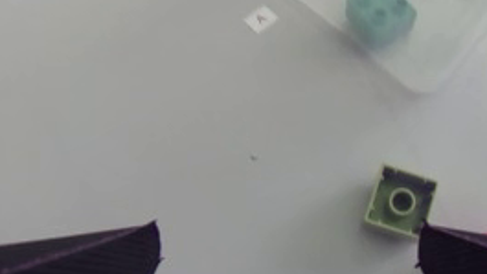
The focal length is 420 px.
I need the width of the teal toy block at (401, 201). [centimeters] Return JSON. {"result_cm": 3.1}
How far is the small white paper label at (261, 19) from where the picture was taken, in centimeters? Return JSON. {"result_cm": 27.1}
